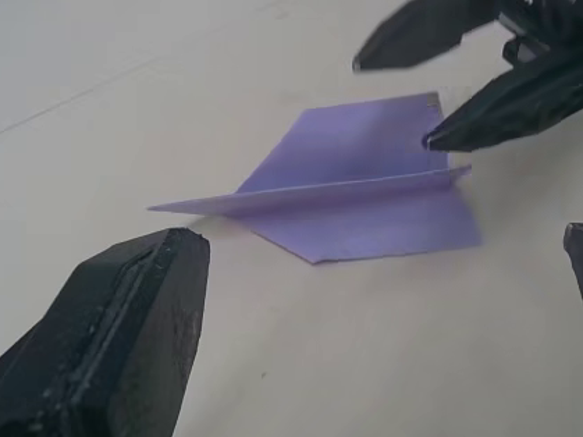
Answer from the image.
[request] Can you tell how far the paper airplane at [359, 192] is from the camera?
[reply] 0.245 m
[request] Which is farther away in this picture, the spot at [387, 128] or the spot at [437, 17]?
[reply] the spot at [387, 128]
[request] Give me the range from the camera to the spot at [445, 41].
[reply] 0.216 m
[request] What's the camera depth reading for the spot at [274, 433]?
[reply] 0.170 m
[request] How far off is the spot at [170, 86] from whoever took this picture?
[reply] 0.348 m
